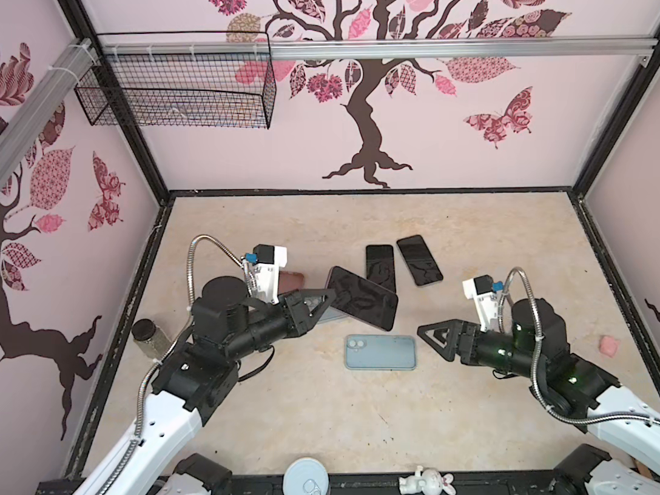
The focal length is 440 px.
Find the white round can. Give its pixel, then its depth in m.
(306, 487), 0.721 m
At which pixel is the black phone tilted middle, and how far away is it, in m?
(417, 256), 1.083 m
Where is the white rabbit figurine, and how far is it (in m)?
(428, 482), 0.746 m
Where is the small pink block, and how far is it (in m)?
(607, 344), 0.927 m
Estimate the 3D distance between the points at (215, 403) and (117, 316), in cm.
62.8
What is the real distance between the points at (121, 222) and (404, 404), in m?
0.78
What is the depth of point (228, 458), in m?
0.81
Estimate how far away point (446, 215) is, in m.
1.19
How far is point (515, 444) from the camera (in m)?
0.82
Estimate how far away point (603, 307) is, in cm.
101.1
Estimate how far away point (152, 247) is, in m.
1.18
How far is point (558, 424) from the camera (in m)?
0.85
